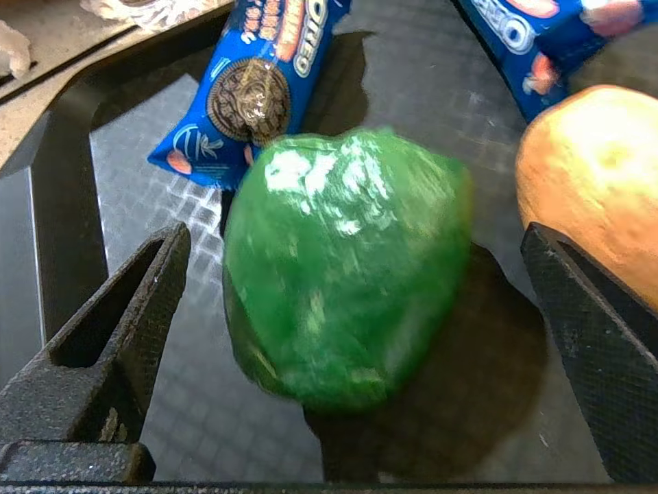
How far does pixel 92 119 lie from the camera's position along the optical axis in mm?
261

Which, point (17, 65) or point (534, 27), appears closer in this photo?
point (534, 27)

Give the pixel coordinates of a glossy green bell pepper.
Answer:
[347,268]

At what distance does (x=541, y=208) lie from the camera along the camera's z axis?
136 mm

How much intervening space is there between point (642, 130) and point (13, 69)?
0.345 m

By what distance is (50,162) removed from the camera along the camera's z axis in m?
0.228

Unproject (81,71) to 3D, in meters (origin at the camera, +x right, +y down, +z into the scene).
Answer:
(-0.149, -0.106, 0.263)

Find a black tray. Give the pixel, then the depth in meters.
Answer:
[53,206], 0.216 meters

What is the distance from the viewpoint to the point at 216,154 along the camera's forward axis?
0.181 m

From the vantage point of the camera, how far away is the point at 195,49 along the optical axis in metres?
0.256

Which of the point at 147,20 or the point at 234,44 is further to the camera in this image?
the point at 147,20

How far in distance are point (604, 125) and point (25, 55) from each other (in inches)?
13.14

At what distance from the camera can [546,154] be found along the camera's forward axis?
0.433ft

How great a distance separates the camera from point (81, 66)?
278 millimetres

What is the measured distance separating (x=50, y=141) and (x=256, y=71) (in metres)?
0.134

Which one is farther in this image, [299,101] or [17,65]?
[17,65]

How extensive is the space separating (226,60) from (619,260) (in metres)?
0.160

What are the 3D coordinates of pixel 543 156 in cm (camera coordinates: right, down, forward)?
(6.4, -2.7, 13.3)

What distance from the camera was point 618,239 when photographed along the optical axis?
121mm
